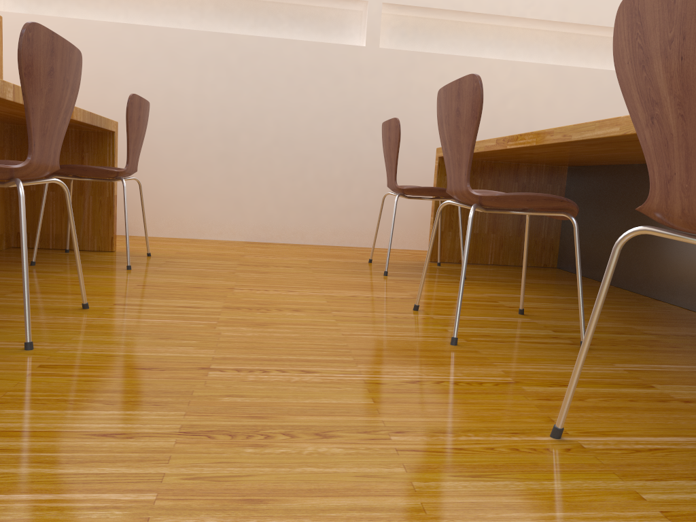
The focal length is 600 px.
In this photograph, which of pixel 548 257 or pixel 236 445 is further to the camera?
pixel 548 257

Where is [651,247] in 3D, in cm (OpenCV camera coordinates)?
(127, -6, 253)

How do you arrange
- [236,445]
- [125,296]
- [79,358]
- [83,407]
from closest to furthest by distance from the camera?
[236,445] < [83,407] < [79,358] < [125,296]

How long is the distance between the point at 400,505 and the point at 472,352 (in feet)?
2.56

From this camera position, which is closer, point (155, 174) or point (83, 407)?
point (83, 407)

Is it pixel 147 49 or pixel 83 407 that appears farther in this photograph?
pixel 147 49

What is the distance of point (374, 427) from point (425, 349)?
1.71 ft

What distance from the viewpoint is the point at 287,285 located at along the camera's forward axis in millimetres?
2266

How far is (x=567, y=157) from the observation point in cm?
251

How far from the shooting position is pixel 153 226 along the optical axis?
141 inches

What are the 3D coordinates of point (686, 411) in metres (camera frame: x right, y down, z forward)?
(0.66, 0.29, 1.17)

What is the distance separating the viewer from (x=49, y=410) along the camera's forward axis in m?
0.98

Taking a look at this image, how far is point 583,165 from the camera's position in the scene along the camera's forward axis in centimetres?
307

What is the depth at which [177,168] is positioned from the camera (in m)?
3.56

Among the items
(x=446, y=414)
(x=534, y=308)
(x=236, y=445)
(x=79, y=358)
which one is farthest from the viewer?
(x=534, y=308)

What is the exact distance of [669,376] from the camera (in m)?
1.39

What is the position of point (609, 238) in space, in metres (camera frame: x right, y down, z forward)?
(1.23, -0.11, 2.84)

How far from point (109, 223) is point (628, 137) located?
7.34 ft

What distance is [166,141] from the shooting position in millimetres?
3533

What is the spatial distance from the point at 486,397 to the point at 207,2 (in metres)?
3.29

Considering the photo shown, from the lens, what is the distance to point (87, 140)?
276 centimetres

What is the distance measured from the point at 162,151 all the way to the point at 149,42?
614 millimetres

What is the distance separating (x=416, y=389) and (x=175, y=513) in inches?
23.3
